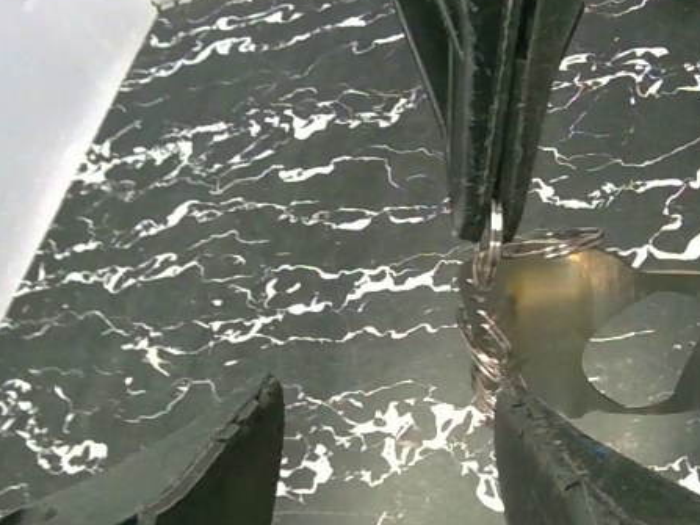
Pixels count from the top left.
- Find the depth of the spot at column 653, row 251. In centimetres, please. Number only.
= 38.0
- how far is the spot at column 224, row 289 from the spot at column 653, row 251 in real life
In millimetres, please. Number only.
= 312
